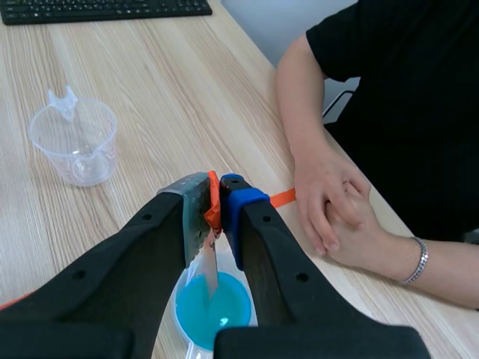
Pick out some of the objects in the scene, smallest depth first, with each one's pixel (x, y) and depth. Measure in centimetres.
clear plastic cup: [226, 262]; 37.9 cm
silver bracelet: [423, 259]; 38.0 cm
clear plastic cup: [76, 135]; 40.5 cm

